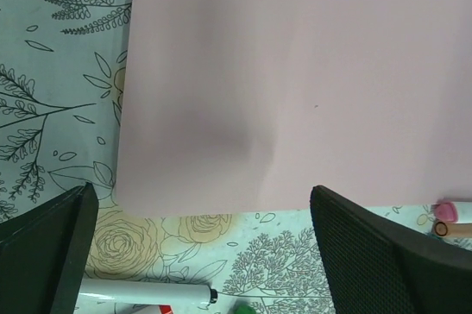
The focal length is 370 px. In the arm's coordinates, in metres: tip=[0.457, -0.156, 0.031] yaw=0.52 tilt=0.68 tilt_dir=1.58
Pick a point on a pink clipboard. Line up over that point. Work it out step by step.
Pink clipboard: at (348, 57)
Where the gripper would land: (186, 174)
Error right in the picture ≈ 0.080 m
Error up in the picture ≈ 0.050 m
Picture right, in the arm's axes = (cos(yaw), sin(yaw)) = (cos(0.52), sin(0.52)) = (0.868, 0.497)
Picture up, in the arm's axes = (-sin(yaw), cos(yaw)) = (-0.497, 0.868)
Move = error right × picture right + error up × picture up = 0.080 × (0.868, 0.497) + 0.050 × (-0.497, 0.868) = (0.045, 0.083) m
Target = tip + move = (0.457, -0.156) + (0.045, 0.083) = (0.502, -0.073) m
Length of the move = √(0.045² + 0.083²) = 0.094 m
Lined up already (within 0.02 m)? 0.094 ≥ 0.02, so no
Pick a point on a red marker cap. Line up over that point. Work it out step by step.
Red marker cap: at (165, 309)
Where the gripper would land: (186, 174)
Error right in the picture ≈ -0.013 m
Error up in the picture ≈ -0.065 m
Picture right, in the arm's axes = (cos(yaw), sin(yaw)) = (cos(0.52), sin(0.52)) = (0.868, 0.497)
Picture up, in the arm's axes = (-sin(yaw), cos(yaw)) = (-0.497, 0.868)
Move = error right × picture right + error up × picture up = -0.013 × (0.868, 0.497) + (-0.065) × (-0.497, 0.868) = (0.021, -0.063) m
Target = tip + move = (0.457, -0.156) + (0.021, -0.063) = (0.478, -0.219) m
Length of the move = √(0.021² + (-0.063)²) = 0.066 m
Lined up already (within 0.02 m)? 0.066 ≥ 0.02, so no
